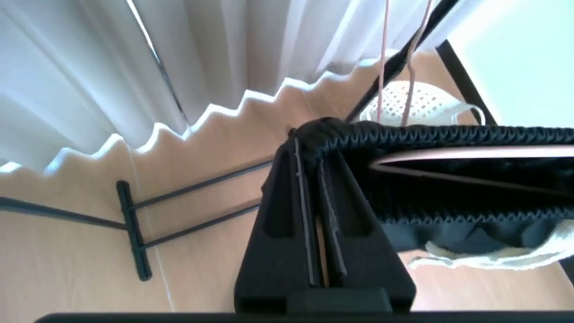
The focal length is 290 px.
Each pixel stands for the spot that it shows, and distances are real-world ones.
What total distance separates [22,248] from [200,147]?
0.785 m

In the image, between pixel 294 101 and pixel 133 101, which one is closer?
pixel 133 101

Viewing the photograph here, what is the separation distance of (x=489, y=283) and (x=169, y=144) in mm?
1580

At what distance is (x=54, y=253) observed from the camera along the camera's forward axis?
1.141m

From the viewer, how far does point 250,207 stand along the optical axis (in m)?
1.285

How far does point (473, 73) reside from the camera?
156.8cm

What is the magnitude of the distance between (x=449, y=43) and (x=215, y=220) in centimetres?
158.0

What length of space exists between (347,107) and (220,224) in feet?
2.816

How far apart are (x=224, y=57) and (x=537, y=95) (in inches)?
54.53

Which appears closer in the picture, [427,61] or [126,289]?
[126,289]

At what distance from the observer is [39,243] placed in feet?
3.761

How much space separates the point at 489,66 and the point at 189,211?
162.1 cm

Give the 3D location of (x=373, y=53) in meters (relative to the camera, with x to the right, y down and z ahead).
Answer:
(0.455, -0.582, 1.528)

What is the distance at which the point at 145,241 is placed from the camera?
1193 mm

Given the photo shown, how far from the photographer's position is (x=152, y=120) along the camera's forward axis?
1.266 m

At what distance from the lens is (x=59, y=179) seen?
1.222m

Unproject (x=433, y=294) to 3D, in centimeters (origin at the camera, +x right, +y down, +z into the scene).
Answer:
(63.8, 56.7, 126.7)

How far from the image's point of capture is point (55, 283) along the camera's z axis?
1.107 meters

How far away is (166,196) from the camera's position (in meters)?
1.249

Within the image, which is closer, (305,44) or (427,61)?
(305,44)

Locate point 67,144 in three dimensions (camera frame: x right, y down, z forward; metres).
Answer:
(-0.913, -0.082, 1.204)
